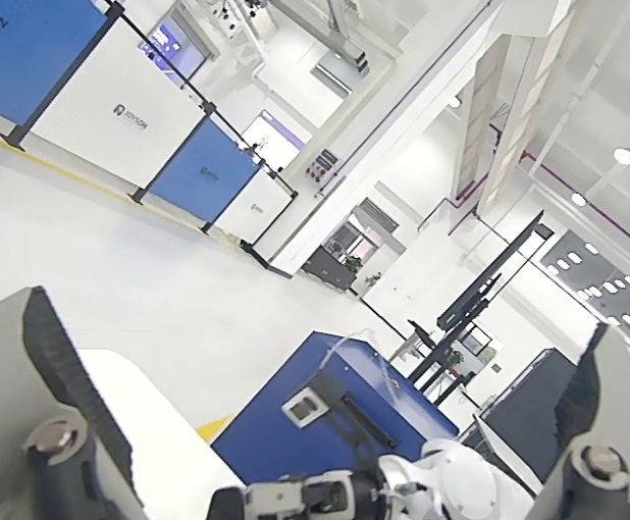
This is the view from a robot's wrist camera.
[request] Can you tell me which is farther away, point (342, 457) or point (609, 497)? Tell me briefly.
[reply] I think point (342, 457).
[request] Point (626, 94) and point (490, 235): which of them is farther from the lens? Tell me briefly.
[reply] point (490, 235)
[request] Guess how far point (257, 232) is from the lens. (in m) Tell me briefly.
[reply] Somewhere near 6.12 m.
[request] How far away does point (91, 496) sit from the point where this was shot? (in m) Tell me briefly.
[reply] Point (91, 496) sits about 0.07 m away.
